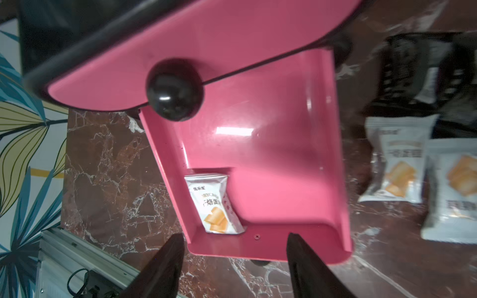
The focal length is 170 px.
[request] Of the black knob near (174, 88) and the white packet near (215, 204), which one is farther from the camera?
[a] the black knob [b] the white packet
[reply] b
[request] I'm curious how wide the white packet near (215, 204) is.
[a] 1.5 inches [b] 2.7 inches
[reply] a
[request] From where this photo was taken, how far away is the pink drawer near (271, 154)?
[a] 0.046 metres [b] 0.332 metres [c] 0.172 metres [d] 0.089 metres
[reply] c
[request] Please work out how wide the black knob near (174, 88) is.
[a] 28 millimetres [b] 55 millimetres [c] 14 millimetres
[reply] a
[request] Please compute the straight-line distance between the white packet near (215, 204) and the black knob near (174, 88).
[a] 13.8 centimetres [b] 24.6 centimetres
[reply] a
